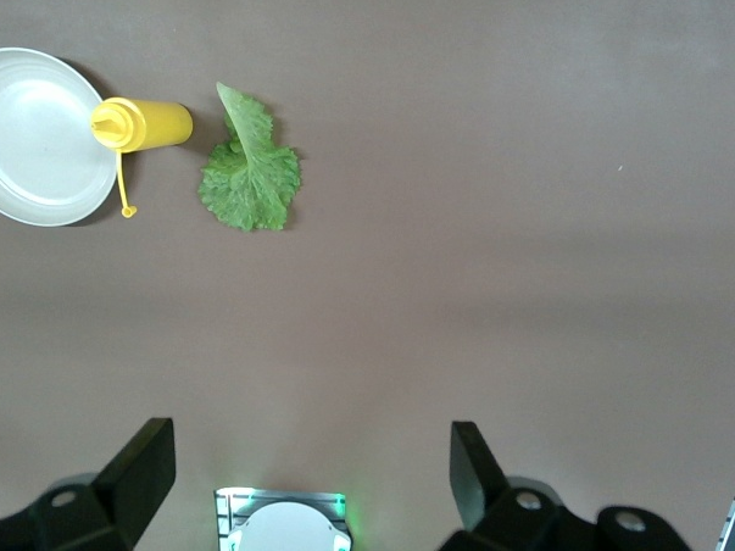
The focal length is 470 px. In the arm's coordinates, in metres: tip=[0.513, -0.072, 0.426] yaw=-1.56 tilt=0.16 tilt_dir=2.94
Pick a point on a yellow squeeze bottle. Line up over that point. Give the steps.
Yellow squeeze bottle: pixel (144, 126)
Spot straight below the gripper: (347, 215)
Offset right in the image ≈ -0.177 m
Offset up in the image ≈ 0.107 m
Image right, in the arm's axes = (cos(yaw), sin(yaw)) = (cos(-1.56), sin(-1.56)) = (0.011, -1.000)
Image up, in the arm's axes = (-sin(yaw), cos(yaw)) = (1.000, 0.011)
Move = offset right × image right + offset up × image up = -0.177 × (0.011, -1.000) + 0.107 × (1.000, 0.011) = (0.105, 0.178) m
New position = tip + move = (0.513, -0.072) + (0.105, 0.178) = (0.618, 0.106) m
Length of the move = √(0.105² + 0.178²) = 0.207 m
Already lined up (within 0.02 m)? 0.207 ≥ 0.02, so no
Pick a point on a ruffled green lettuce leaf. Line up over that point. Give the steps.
Ruffled green lettuce leaf: pixel (248, 173)
Spot straight below the gripper: (347, 215)
Offset right in the image ≈ -0.113 m
Offset up in the image ≈ 0.054 m
Image right, in the arm's axes = (cos(yaw), sin(yaw)) = (cos(-1.56), sin(-1.56)) = (0.011, -1.000)
Image up, in the arm's axes = (-sin(yaw), cos(yaw)) = (1.000, 0.011)
Move = offset right × image right + offset up × image up = -0.113 × (0.011, -1.000) + 0.054 × (1.000, 0.011) = (0.053, 0.114) m
New position = tip + move = (0.513, -0.072) + (0.053, 0.114) = (0.566, 0.042) m
Length of the move = √(0.053² + 0.114²) = 0.126 m
Already lined up (within 0.02 m)? 0.126 ≥ 0.02, so no
